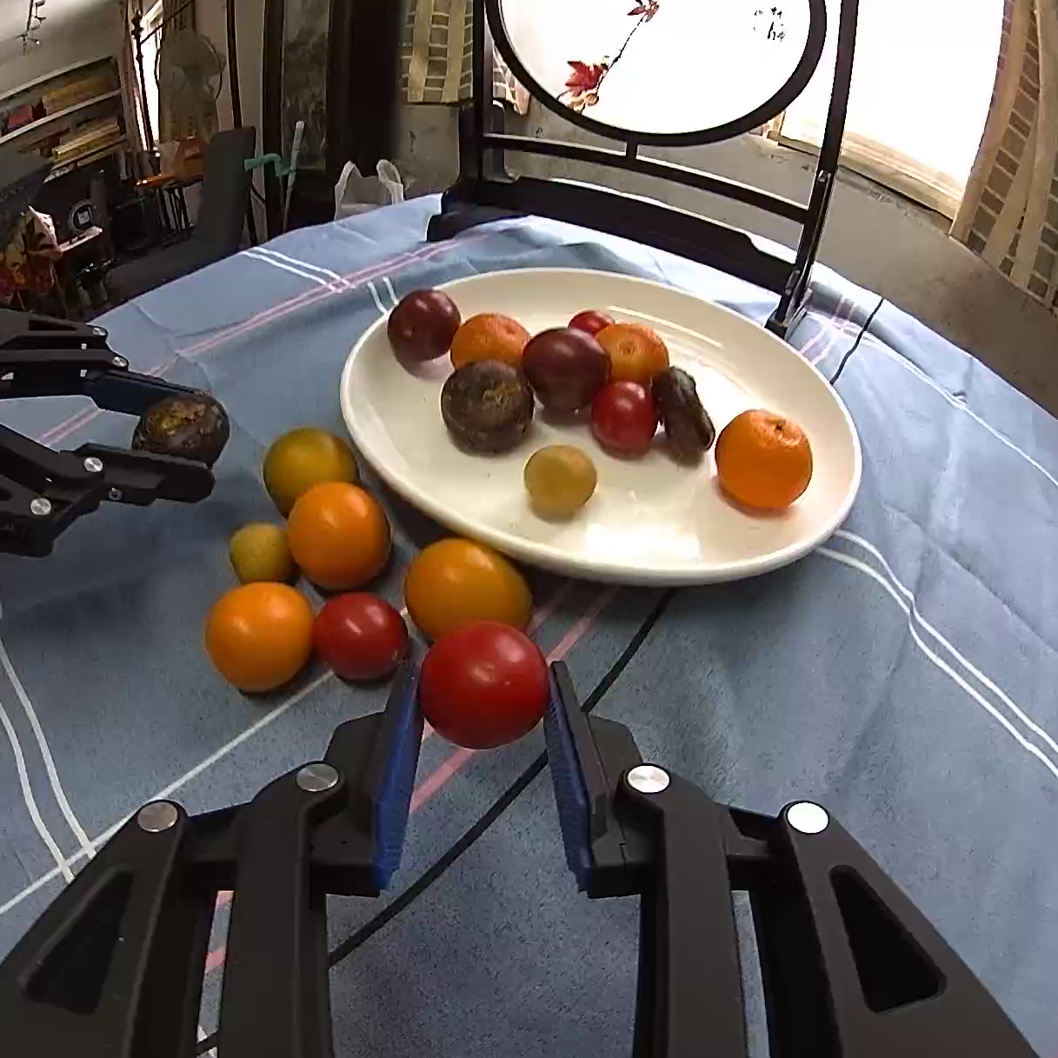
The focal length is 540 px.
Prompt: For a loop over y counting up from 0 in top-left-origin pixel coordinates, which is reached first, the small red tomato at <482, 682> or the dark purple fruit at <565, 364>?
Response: The dark purple fruit

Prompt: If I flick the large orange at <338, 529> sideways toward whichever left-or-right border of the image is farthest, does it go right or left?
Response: Right

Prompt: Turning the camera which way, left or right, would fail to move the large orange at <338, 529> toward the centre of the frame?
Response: Right

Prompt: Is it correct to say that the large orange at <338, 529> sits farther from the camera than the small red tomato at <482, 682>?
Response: Yes

